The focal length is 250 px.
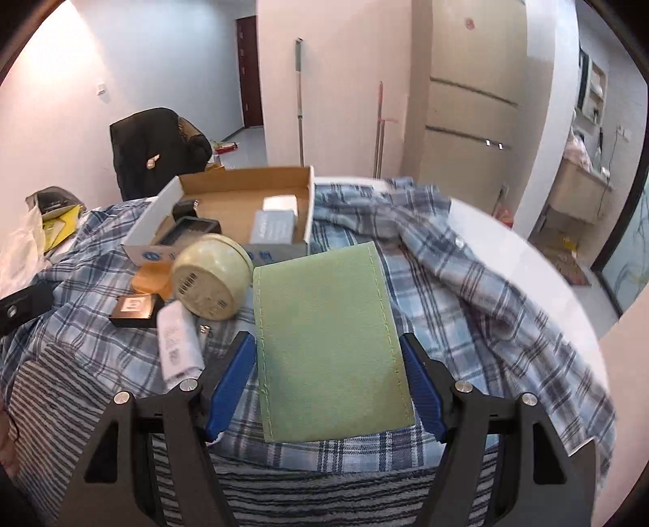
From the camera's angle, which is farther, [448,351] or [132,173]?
[132,173]

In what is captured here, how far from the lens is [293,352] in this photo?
0.366 feet

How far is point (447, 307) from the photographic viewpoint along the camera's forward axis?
22.8 centimetres

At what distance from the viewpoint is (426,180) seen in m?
1.151

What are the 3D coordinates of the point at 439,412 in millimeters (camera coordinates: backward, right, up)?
(-63, 37, -45)

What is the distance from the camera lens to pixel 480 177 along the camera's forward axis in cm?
107.2

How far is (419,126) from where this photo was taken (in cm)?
104.0

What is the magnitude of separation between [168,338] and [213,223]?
163mm

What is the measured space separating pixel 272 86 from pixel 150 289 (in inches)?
61.66

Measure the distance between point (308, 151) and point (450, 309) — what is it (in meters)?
1.589

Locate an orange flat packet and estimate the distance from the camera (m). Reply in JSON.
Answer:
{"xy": [154, 275], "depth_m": 0.238}

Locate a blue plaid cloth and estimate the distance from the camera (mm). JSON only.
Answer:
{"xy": [466, 283], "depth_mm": 218}

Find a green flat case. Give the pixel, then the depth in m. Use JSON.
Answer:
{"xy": [328, 344], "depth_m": 0.110}

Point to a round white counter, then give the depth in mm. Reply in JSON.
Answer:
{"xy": [526, 259], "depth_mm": 286}

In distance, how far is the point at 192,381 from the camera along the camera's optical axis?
7.2 centimetres

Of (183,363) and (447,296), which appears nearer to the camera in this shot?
(183,363)

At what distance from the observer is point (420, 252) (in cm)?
25.8

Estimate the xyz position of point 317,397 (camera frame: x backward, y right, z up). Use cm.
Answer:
(-9.9, -0.2, -5.5)

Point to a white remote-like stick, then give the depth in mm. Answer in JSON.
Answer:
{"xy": [179, 344], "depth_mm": 177}

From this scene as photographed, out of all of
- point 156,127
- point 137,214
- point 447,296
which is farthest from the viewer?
point 156,127

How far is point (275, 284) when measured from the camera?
0.132m

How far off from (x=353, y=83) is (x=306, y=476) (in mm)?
1678

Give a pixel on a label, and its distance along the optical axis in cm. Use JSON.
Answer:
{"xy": [133, 309], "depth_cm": 20.4}
